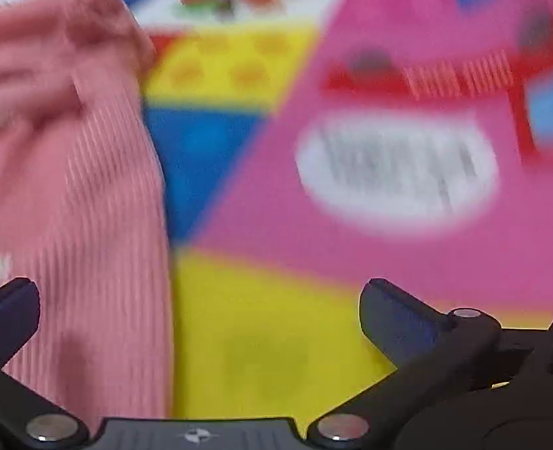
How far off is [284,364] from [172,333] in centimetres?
3.9

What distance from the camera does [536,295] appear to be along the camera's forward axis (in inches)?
5.96

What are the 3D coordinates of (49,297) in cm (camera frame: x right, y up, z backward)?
(-8.3, -2.9, -16.8)

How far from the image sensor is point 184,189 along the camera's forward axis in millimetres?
217

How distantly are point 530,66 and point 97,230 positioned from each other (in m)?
0.212

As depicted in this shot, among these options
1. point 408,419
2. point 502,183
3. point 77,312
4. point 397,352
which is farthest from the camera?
point 502,183

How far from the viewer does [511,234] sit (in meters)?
0.170

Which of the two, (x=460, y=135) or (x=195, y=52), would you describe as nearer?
(x=460, y=135)

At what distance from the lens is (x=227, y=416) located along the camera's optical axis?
0.143 meters

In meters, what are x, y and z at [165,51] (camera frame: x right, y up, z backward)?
(-0.075, 0.119, -0.318)

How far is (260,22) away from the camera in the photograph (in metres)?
0.328

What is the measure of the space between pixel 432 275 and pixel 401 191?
0.143 feet

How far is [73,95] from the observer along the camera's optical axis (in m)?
0.247

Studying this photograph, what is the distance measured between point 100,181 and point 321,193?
0.313 feet

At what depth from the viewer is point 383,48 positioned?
0.910 feet

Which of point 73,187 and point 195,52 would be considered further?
point 195,52

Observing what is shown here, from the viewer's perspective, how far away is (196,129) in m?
0.248

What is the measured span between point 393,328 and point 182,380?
0.242ft

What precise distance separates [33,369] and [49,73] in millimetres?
182

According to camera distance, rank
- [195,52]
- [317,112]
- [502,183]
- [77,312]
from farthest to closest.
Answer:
[195,52], [317,112], [502,183], [77,312]

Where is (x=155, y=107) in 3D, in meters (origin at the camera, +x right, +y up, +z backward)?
(-0.068, 0.066, -0.267)

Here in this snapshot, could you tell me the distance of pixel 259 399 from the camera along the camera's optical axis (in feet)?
0.479

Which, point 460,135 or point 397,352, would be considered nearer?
point 397,352
